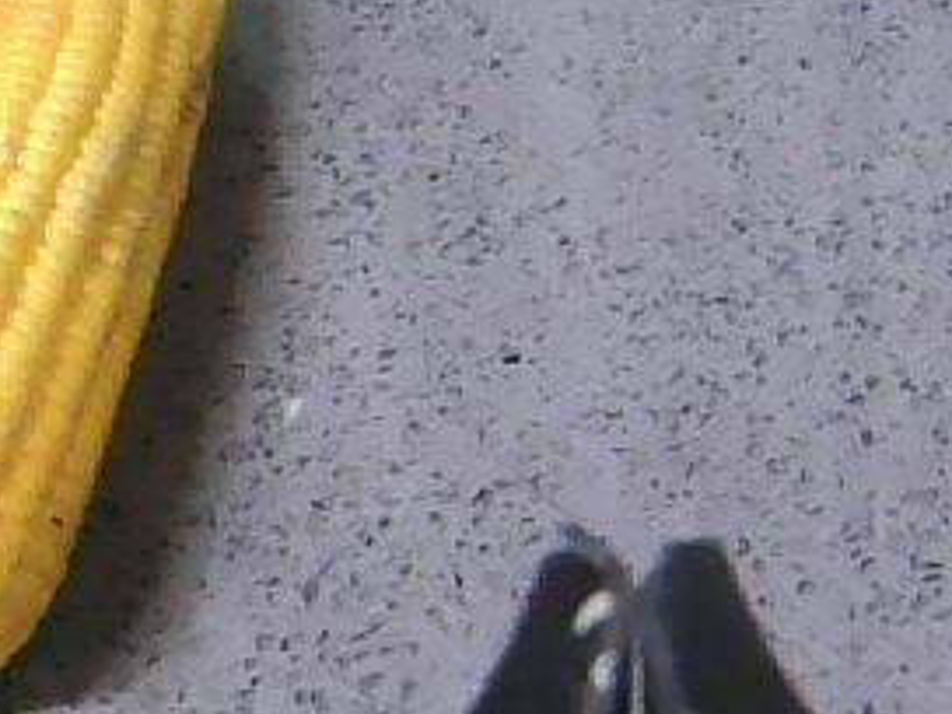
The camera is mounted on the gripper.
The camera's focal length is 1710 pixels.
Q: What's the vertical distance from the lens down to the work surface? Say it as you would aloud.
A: Twenty-one centimetres
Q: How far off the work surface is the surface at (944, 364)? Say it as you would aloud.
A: Zero centimetres
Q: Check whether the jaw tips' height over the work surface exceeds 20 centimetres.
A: No
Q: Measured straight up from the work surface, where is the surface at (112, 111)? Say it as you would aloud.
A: Four centimetres
